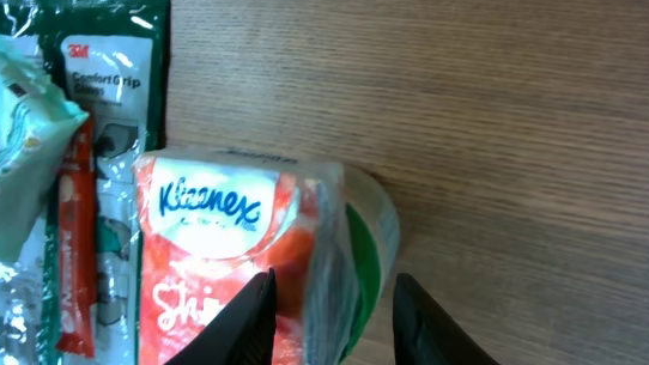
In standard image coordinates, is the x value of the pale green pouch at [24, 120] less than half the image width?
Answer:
yes
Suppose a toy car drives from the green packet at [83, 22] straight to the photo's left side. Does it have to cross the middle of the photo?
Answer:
no
